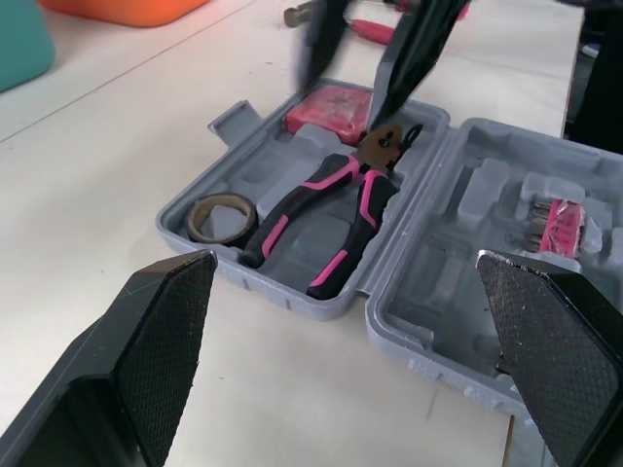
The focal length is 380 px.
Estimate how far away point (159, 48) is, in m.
0.417
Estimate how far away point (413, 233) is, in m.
0.209
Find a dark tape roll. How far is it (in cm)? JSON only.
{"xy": [200, 211], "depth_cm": 23.2}
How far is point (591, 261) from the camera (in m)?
0.205
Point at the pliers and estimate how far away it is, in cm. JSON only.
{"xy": [384, 146], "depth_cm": 26.5}
